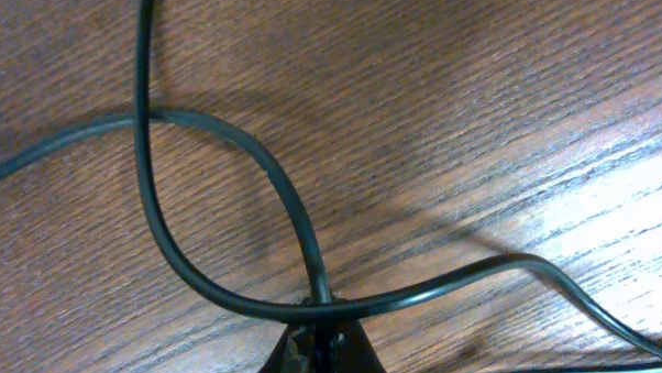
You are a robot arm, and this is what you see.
Query: From the camera, how far is pixel (x=518, y=146), in cm?
Result: 9.4 cm
Query: From the camera, how far is pixel (x=459, y=209), in cm?
Result: 9.6 cm
Query: From the camera, how far is pixel (x=440, y=338), in cm?
Result: 9.8 cm
Query: From the camera, how far is pixel (x=466, y=195), in cm?
Result: 9.5 cm
Query: From the camera, how far is pixel (x=3, y=86), in cm?
Result: 10.1 cm
